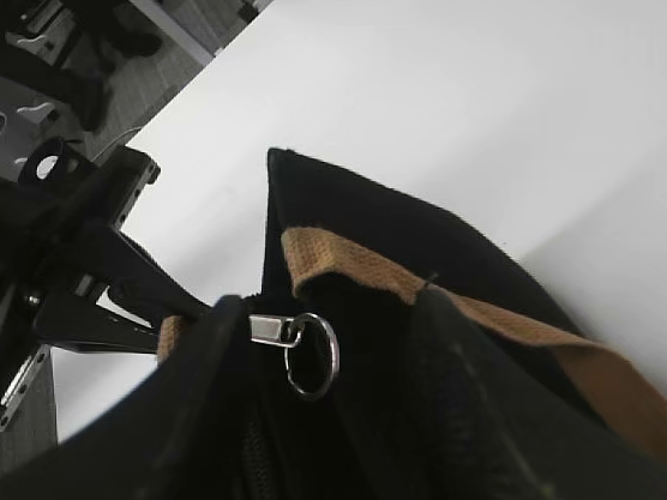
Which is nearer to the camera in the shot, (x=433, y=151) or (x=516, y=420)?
(x=516, y=420)

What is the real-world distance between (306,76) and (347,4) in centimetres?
8.2

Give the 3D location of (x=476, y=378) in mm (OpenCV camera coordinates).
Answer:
(21, 19, 88)

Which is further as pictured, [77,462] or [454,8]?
[454,8]

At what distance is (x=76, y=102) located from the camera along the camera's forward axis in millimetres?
2404

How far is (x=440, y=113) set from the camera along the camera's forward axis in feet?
1.37

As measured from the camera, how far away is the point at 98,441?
0.232 ft

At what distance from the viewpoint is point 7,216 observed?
9.93 inches

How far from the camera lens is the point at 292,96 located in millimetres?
541

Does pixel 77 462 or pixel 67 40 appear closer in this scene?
pixel 77 462

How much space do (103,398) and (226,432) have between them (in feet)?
1.53

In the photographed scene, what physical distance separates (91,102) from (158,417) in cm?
261.7

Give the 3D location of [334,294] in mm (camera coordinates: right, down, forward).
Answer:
(0, 13, 170)

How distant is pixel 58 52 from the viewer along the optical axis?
2.63 meters

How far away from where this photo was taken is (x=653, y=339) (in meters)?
0.28

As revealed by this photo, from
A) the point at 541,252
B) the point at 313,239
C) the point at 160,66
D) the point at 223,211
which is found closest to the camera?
the point at 313,239

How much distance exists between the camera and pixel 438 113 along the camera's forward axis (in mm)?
419

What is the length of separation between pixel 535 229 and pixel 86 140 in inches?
94.64

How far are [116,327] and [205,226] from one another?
0.29m

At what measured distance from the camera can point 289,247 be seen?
17.4 centimetres

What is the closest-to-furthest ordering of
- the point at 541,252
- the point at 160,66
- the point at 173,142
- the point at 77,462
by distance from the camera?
the point at 77,462
the point at 541,252
the point at 173,142
the point at 160,66

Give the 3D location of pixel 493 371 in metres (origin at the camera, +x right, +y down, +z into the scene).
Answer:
(0.024, 0.018, 0.090)

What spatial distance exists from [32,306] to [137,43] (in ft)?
8.11
